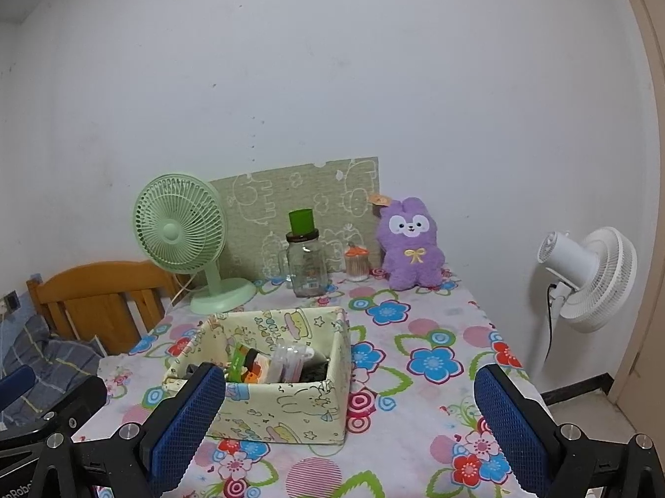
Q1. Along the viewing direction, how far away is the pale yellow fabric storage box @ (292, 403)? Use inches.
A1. 10.8 in.

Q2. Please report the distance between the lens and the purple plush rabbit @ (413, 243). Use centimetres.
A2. 64.2 cm.

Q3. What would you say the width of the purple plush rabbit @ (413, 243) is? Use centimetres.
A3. 13.2 cm.

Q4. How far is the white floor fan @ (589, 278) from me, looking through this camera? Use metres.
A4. 0.586 m.

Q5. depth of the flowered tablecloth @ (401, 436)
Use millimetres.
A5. 306 mm.

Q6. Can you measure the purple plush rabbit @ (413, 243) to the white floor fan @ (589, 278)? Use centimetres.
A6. 46.9 cm.

